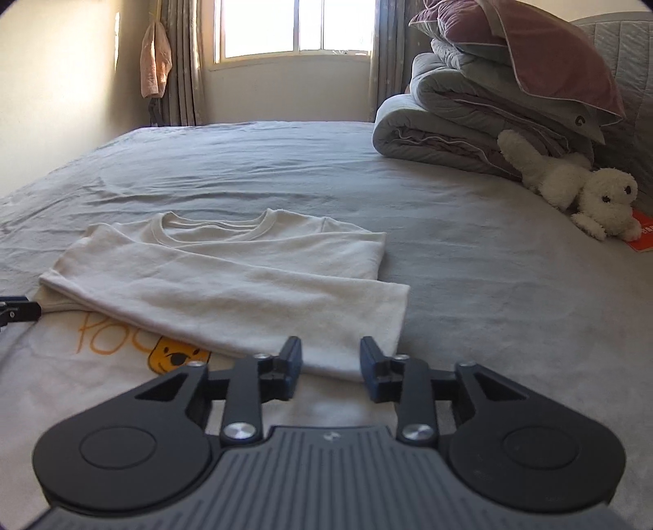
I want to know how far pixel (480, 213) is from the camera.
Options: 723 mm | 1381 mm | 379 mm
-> 379 mm
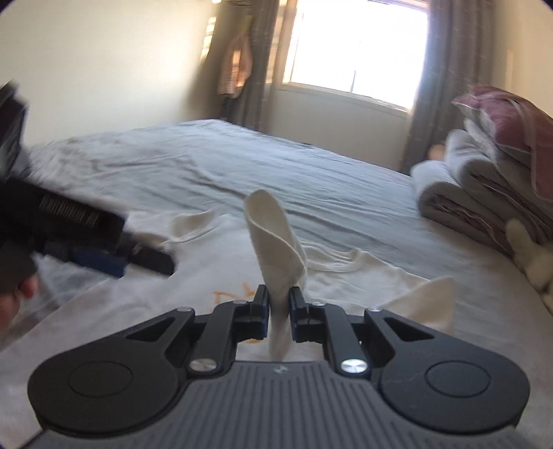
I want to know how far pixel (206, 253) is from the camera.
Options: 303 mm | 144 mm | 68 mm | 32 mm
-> 303 mm
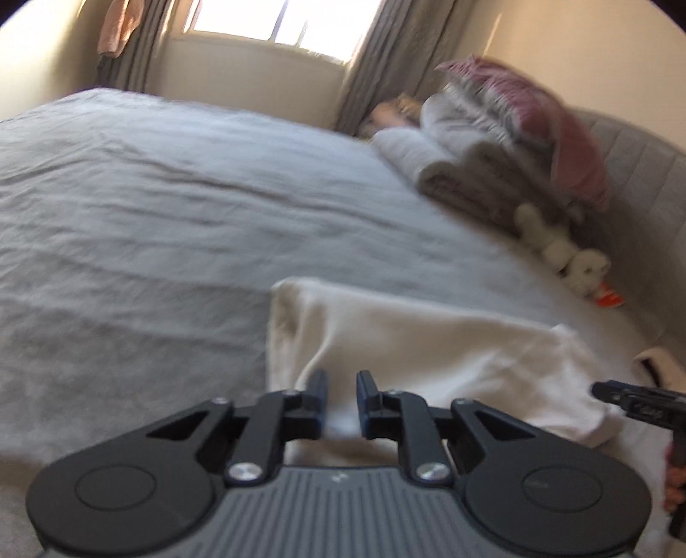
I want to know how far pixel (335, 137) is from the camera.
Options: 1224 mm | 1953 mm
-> 1224 mm
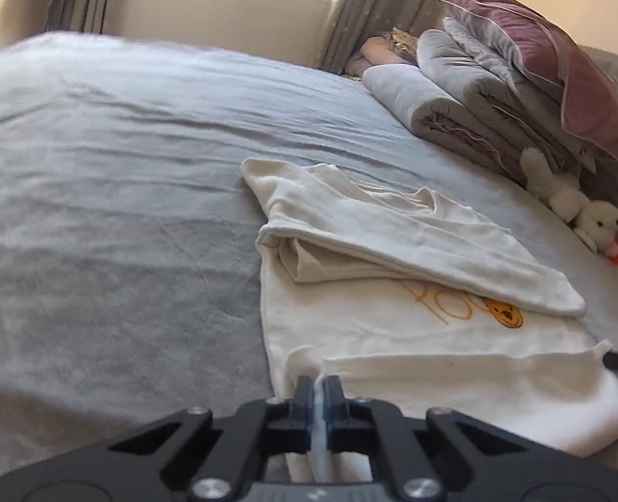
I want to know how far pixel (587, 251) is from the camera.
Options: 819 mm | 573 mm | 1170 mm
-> 573 mm
